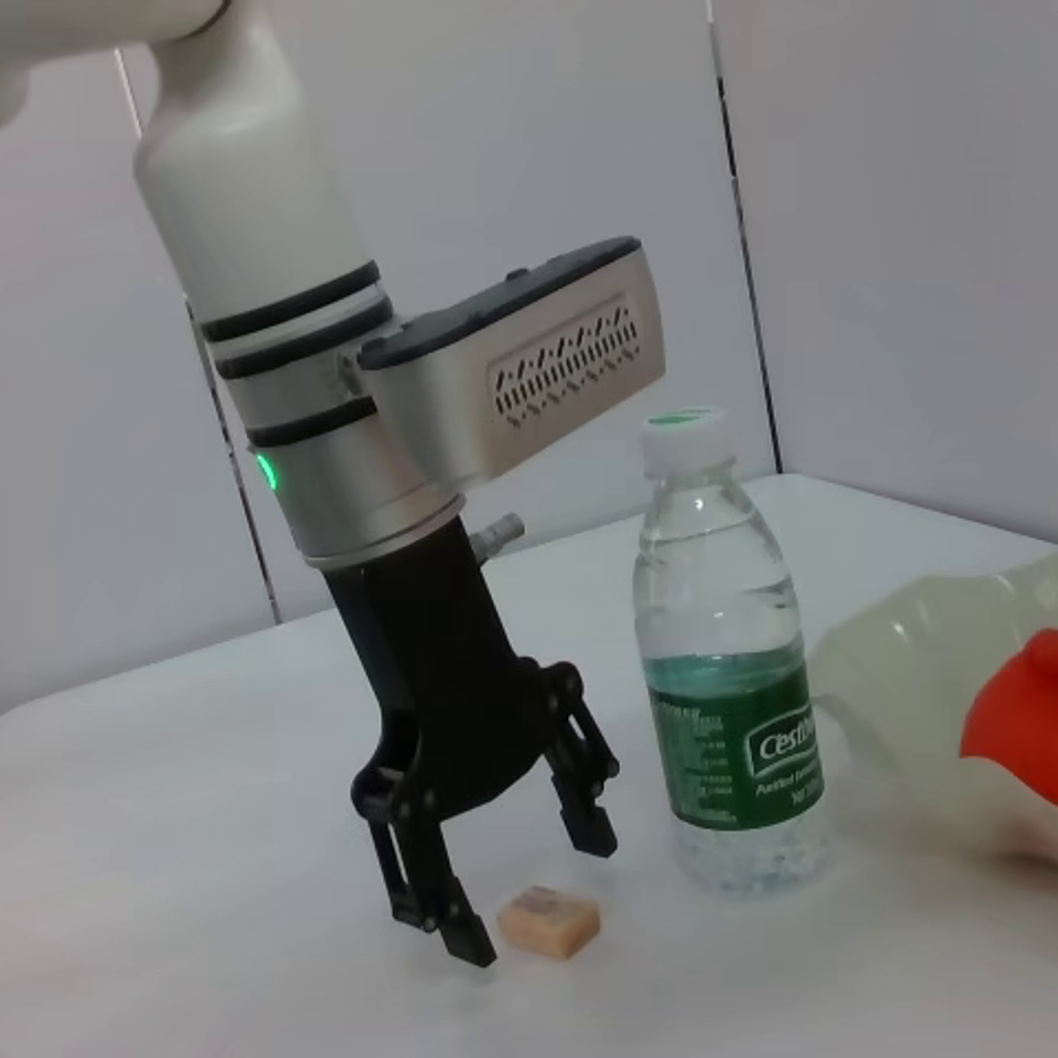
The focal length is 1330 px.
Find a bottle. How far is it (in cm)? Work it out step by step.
Location: (715, 594)
Edges: (682, 410), (762, 888)
Apparent span = √((762 − 682)² + (888 − 410)²) = 485 px
True span ≈ 17.8 cm
Depth = focal length × true span / apparent span = 1330 × 17.8 / 485 = 48.8 cm
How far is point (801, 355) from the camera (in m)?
0.986
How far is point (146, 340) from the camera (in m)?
0.870
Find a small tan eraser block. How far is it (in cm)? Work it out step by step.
Location: (552, 924)
Edges: (505, 909), (591, 936)
Apparent span = √((591 − 505)² + (936 − 909)²) = 90 px
True span ≈ 3.3 cm
Depth = focal length × true span / apparent span = 1330 × 3.3 / 90 = 48.8 cm
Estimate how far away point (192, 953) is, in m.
0.532
